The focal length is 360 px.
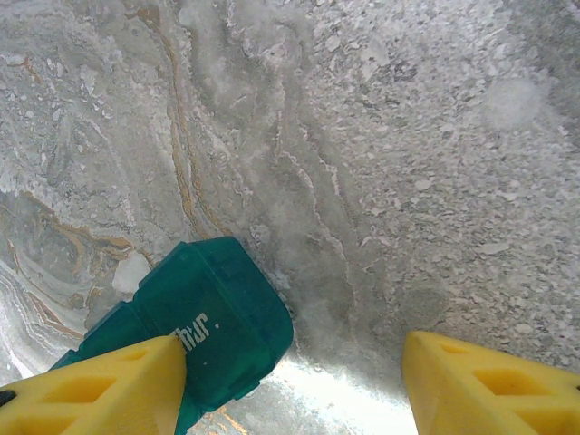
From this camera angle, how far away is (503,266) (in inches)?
3.37

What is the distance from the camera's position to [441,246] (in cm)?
9.0

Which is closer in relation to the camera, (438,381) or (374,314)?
(438,381)

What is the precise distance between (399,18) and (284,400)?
4.48 inches

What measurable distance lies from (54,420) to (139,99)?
100 mm

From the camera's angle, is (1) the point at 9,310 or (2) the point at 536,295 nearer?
(2) the point at 536,295

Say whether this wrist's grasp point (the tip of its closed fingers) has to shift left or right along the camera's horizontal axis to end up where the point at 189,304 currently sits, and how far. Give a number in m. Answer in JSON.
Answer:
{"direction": "left", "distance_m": 0.027}

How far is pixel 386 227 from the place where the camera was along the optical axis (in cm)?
9.5

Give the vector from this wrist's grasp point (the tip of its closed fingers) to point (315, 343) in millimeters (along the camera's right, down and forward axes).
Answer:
(6, 2, 11)

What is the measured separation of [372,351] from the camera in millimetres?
98

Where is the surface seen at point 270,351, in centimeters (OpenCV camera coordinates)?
(-0.5, 3.3, 8.7)

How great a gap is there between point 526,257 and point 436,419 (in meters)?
0.04

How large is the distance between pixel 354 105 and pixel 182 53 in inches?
2.38

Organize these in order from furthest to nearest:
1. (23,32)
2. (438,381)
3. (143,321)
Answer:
(23,32) > (143,321) > (438,381)

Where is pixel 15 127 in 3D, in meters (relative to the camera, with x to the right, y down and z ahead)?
(-0.115, -0.038, 0.146)

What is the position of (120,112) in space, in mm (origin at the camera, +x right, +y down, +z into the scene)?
(-61, -38, 126)

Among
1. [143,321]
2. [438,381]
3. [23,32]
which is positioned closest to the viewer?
[438,381]

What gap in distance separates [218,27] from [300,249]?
0.240ft

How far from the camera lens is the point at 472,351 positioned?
7.7cm

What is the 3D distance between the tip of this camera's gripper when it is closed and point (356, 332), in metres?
0.02

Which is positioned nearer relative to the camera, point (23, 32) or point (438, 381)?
point (438, 381)

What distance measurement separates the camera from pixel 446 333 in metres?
0.09

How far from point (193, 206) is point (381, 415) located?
85 millimetres

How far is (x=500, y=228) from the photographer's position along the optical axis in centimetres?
8.5

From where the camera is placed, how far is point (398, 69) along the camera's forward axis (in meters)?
0.09

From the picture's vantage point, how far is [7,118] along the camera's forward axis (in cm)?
14.8

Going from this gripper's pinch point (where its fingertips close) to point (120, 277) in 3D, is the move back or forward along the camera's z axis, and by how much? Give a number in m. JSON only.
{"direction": "forward", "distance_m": 0.037}
